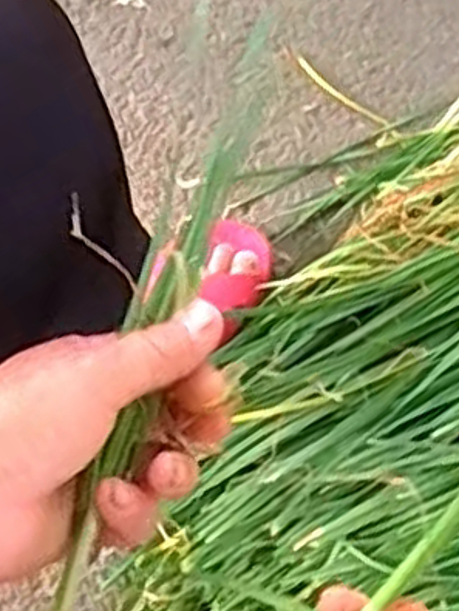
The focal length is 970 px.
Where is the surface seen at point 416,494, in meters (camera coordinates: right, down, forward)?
(0.129, 0.129, 0.679)

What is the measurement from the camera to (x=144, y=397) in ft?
1.199

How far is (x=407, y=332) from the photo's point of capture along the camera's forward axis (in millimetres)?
718

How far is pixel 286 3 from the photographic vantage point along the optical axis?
1015mm

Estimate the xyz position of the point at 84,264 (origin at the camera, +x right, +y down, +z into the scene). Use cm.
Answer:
(-5.6, -1.6, 37.9)

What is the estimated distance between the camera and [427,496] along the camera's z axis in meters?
0.678

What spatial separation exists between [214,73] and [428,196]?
0.935ft

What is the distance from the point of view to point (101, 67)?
966 mm

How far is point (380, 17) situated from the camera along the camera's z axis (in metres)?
1.003

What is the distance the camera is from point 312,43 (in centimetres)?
98.7

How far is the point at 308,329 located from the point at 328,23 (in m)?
0.412

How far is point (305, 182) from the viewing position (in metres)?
0.914

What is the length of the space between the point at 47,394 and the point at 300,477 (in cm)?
38.2

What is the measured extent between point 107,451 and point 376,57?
0.720 meters

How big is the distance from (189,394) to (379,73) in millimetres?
684

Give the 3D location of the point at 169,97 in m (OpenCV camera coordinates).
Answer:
(-0.060, -0.208, 0.955)

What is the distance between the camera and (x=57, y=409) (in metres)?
0.325
